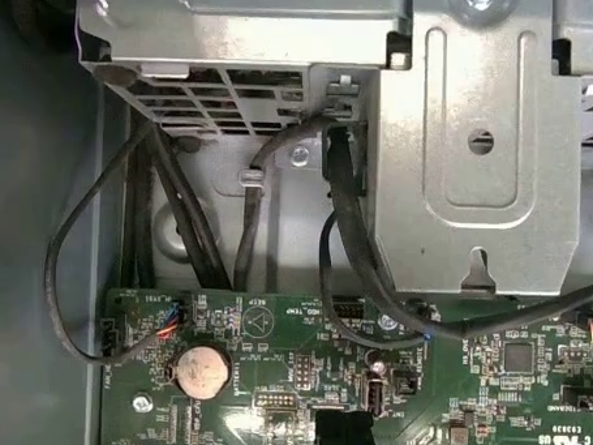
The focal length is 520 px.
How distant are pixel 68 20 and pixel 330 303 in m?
0.13

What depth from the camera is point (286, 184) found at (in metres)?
0.22

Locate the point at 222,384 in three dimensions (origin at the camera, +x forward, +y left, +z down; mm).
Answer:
(195, 28, 61)

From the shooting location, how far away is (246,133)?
0.21 metres

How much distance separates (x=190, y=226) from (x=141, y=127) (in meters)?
0.04

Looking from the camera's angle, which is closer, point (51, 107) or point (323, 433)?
point (323, 433)

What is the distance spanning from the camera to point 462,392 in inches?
7.83

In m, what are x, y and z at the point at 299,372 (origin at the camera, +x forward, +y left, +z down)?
(0.200, -0.001, 0.058)

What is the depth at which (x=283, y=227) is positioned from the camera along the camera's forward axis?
218 millimetres

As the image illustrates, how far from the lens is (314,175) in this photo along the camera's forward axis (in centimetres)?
21.8

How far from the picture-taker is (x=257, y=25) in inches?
4.92

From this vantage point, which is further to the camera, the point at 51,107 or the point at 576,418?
the point at 576,418

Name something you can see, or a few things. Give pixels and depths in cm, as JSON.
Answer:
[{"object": "metal drive cage", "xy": [481, 106], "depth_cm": 12.1}, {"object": "coin battery", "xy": [200, 371], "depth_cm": 19.5}]

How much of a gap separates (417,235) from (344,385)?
10.0 centimetres

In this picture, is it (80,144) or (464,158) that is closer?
(464,158)

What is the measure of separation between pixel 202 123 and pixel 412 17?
9.2cm

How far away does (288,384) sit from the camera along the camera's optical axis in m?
0.20

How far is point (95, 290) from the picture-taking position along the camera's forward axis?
197 mm
